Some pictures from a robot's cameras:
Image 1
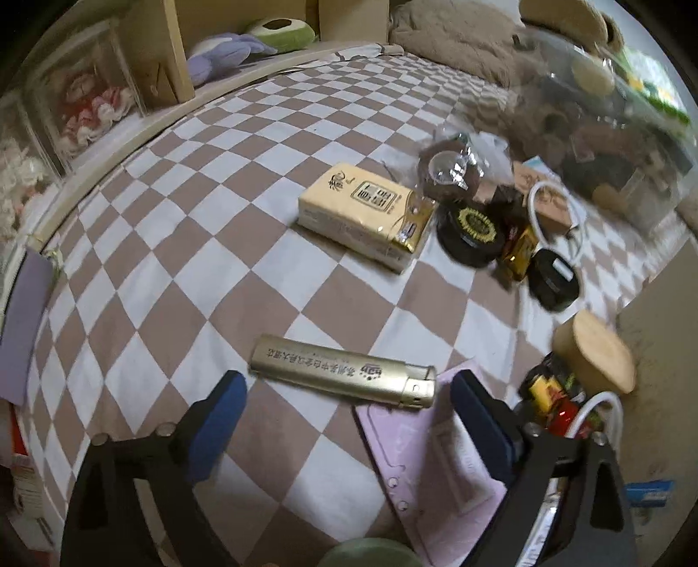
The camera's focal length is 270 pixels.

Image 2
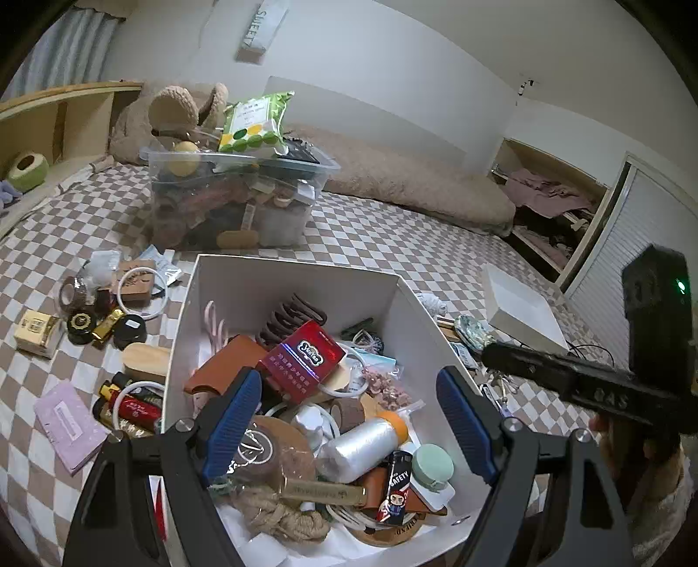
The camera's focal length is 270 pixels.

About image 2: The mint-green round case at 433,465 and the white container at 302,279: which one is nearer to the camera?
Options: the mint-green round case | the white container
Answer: the mint-green round case
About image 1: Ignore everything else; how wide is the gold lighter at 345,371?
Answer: 20 millimetres
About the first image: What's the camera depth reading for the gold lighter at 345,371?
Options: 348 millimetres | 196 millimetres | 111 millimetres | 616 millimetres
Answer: 111 millimetres
